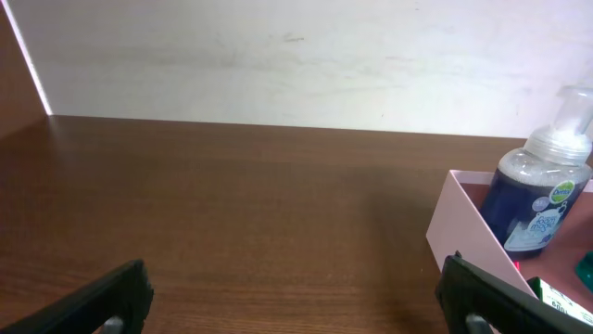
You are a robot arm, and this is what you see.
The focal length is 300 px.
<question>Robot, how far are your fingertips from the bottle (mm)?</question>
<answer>263</answer>
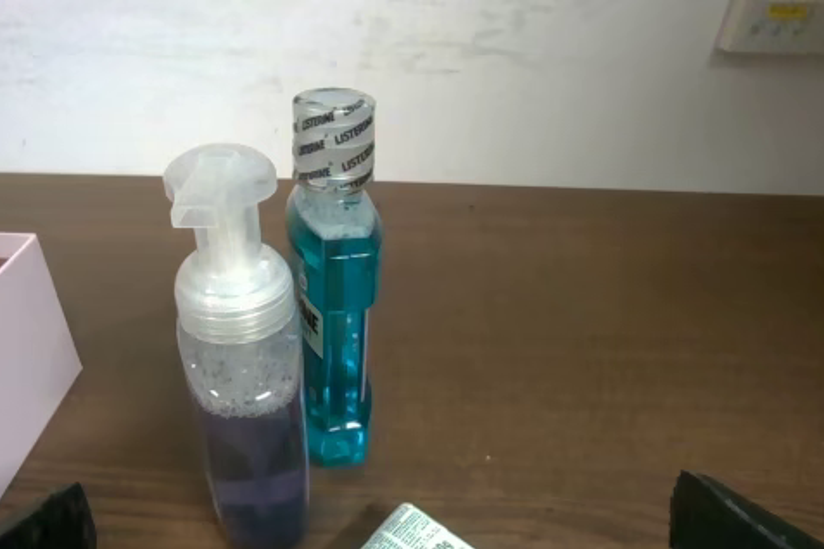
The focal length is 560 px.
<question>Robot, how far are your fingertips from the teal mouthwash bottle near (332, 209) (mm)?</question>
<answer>141</answer>
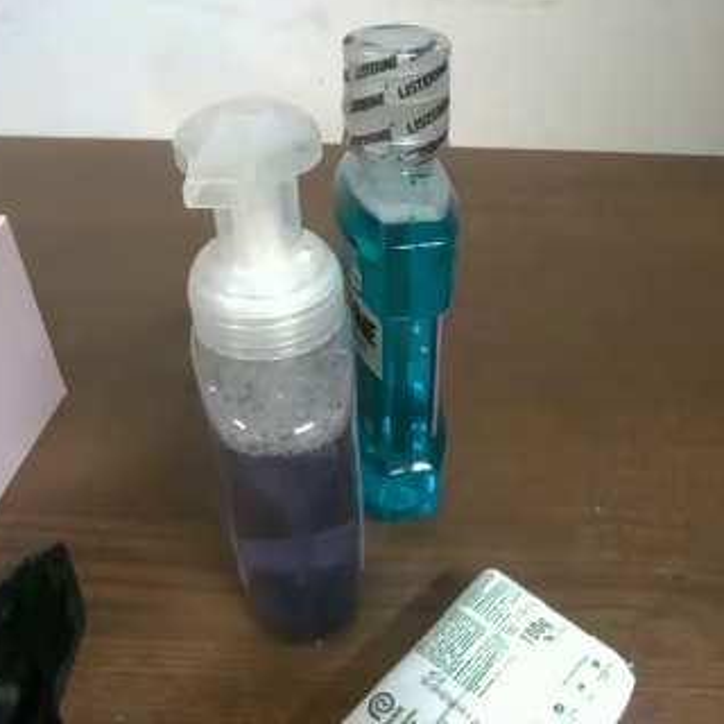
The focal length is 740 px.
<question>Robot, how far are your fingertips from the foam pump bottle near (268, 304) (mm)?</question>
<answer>104</answer>
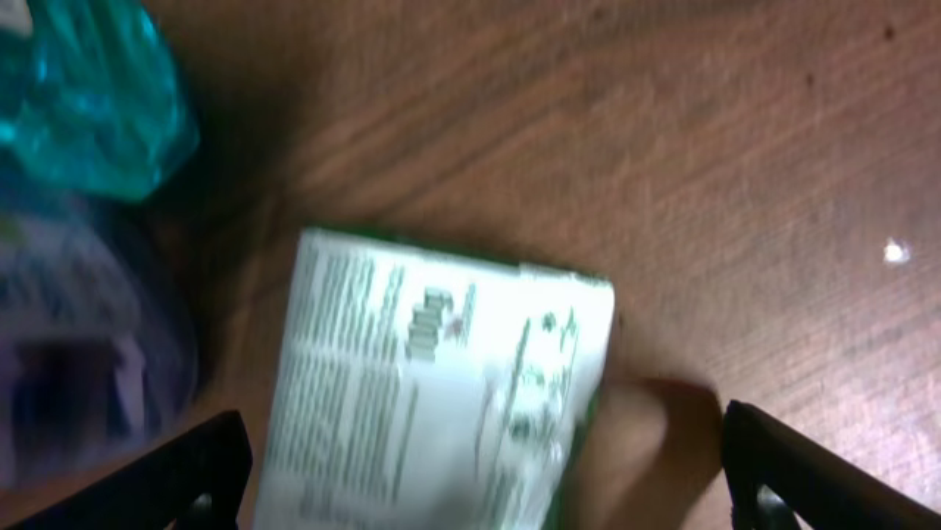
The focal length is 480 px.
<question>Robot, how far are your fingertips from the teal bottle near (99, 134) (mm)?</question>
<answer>92</answer>
